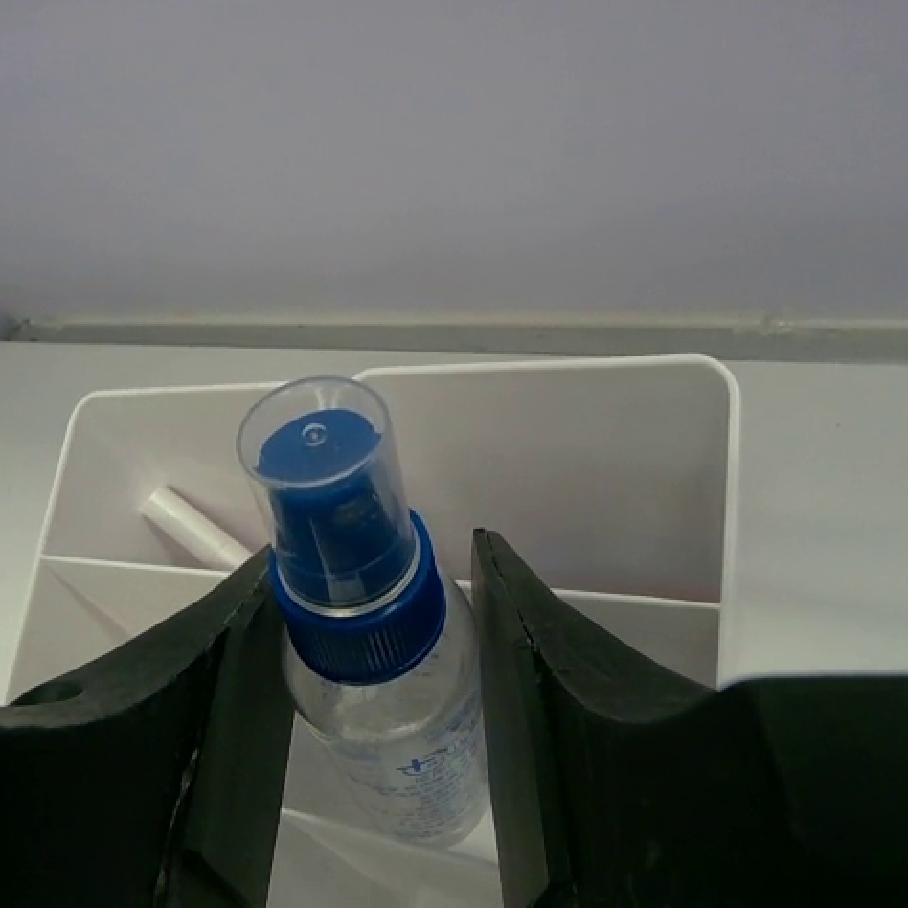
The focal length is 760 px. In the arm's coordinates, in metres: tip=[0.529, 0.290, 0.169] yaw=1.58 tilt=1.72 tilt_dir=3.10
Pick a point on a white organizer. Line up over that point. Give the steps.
White organizer: at (596, 462)
Where the gripper would land: (543, 828)
Error right in the picture: about 0.043 m
Error up in the picture: about 0.041 m
Picture right, in the arm's axes = (cos(yaw), sin(yaw)) = (cos(1.58), sin(1.58)) = (-0.009, 1.000)
Picture up, in the arm's axes = (-sin(yaw), cos(yaw)) = (-1.000, -0.009)
Move = error right * picture right + error up * picture up = 0.043 * (-0.009, 1.000) + 0.041 * (-1.000, -0.009) = (-0.041, 0.043) m
Goal = tip + move = (0.529, 0.290) + (-0.041, 0.043) = (0.488, 0.333) m
Length of the move = sqrt((-0.041)^2 + 0.043^2) = 0.059 m
Lined up before moving (within 0.02 m)? 0.059 >= 0.02, so no
